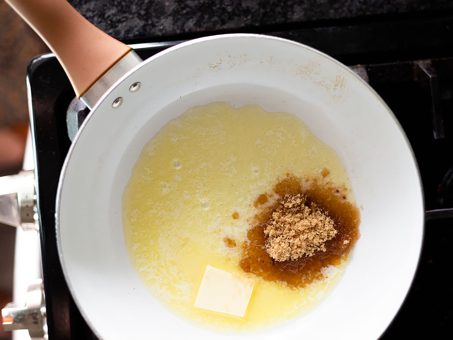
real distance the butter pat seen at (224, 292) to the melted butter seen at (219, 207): 6.6 centimeters
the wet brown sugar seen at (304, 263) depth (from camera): 40.5 centimeters
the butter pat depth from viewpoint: 39.8 centimeters
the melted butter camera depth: 40.5 centimeters
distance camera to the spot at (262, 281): 40.4 centimeters
